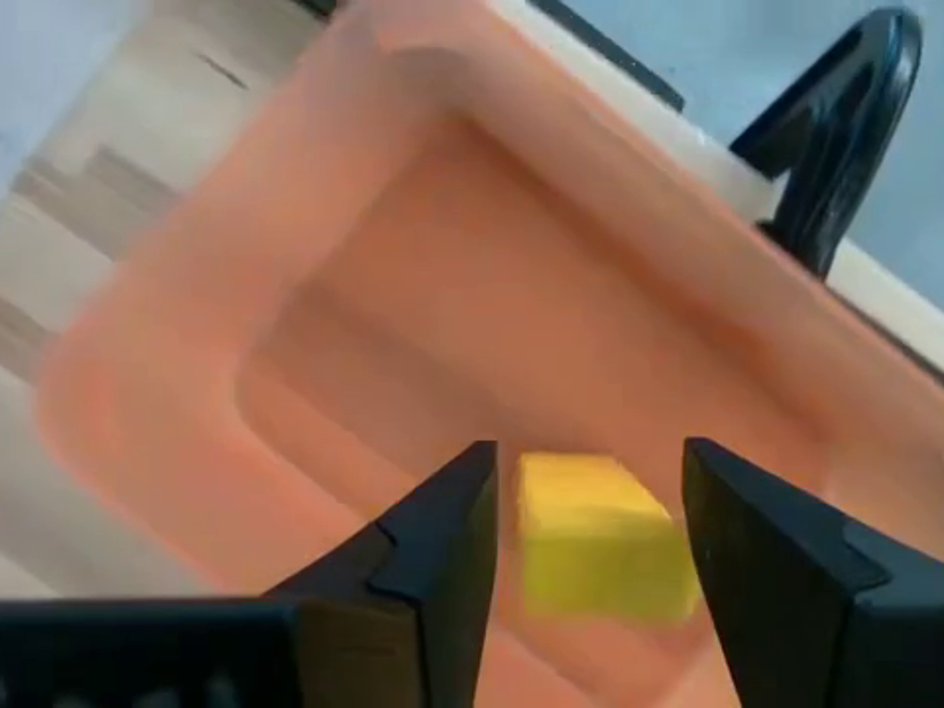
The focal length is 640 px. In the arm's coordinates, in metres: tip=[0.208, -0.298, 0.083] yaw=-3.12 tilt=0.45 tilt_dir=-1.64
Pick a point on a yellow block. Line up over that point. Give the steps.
Yellow block: pixel (606, 553)
Where the gripper would land: (557, 438)
Gap right in the picture ≈ 0.001 m
Gap up in the picture ≈ -0.014 m
Picture right, in the arm's axes = (cos(yaw), sin(yaw)) = (cos(-3.12), sin(-3.12)) = (-1.000, -0.022)
Picture up, in the arm's axes = (-sin(yaw), cos(yaw)) = (0.022, -1.000)
Move = gap right × picture right + gap up × picture up = 0.001 × (-1.000, -0.022) + (-0.014) × (0.022, -1.000) = (-0.001, 0.014) m
New position = tip + move = (0.208, -0.298) + (-0.001, 0.014) = (0.207, -0.284) m
Distance to move = √((-0.001)² + 0.014²) = 0.014 m
Lined up before moving (within 0.02 m)? 0.014 < 0.02, so yes
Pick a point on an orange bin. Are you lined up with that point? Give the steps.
Orange bin: pixel (461, 264)
Where the gripper would land: (557, 438)
Gap right in the picture ≈ -0.031 m
Gap up in the picture ≈ 0.055 m
Picture right, in the arm's axes = (cos(yaw), sin(yaw)) = (cos(-3.12), sin(-3.12)) = (-1.000, -0.022)
Picture up, in the arm's axes = (-sin(yaw), cos(yaw)) = (0.022, -1.000)
Move = gap right × picture right + gap up × picture up = -0.031 × (-1.000, -0.022) + 0.055 × (0.022, -1.000) = (0.032, -0.054) m
New position = tip + move = (0.208, -0.298) + (0.032, -0.054) = (0.240, -0.352) m
Distance to move = √(0.032² + (-0.054)²) = 0.063 m
Lined up (within 0.02 m)? 0.063 ≥ 0.02, so no
